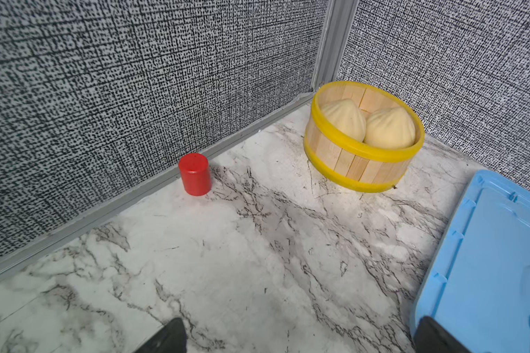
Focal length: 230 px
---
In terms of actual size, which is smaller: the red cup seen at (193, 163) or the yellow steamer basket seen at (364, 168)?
The red cup.
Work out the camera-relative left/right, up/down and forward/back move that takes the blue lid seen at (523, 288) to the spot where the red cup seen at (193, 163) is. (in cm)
Left by 37.1 cm, up by 13.2 cm, back by 2.3 cm.
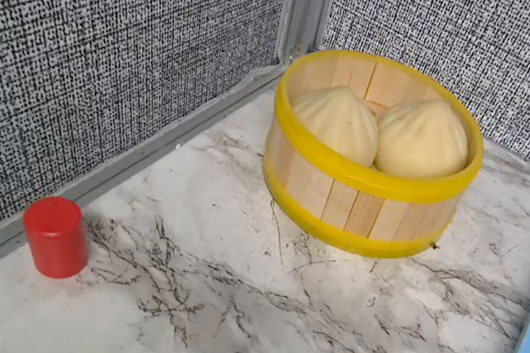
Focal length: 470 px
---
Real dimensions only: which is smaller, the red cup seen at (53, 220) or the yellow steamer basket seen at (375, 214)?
The red cup.
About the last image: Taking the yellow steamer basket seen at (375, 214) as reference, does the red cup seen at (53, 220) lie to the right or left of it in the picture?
Left.
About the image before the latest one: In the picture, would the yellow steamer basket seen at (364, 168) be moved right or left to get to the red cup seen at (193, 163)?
Left.
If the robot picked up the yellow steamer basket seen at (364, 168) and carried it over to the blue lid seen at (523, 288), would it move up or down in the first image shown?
Down.
